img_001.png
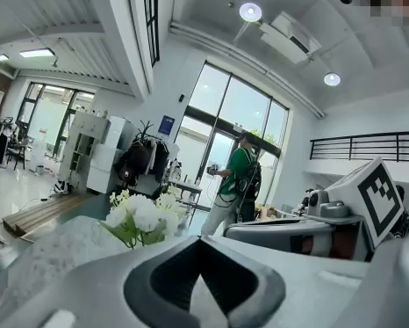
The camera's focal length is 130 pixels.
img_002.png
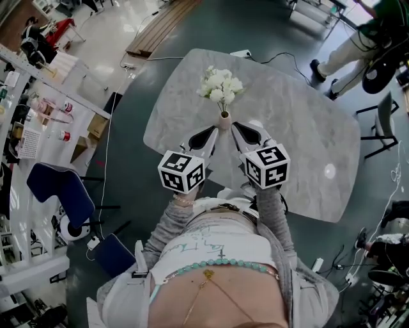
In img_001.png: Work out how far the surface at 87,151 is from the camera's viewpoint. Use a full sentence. The camera's distance to the surface at 87,151 comes out to 7.4ft.
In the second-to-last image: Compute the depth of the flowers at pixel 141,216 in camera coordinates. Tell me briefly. The flowers at pixel 141,216 are at a depth of 0.6ft.
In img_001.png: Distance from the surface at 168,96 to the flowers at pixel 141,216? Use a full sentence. A string stretched from the flowers at pixel 141,216 to the surface at 168,96 would measure 12.3ft.
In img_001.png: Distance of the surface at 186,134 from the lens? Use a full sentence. Looking through the camera, the surface at 186,134 is about 12.2ft away.
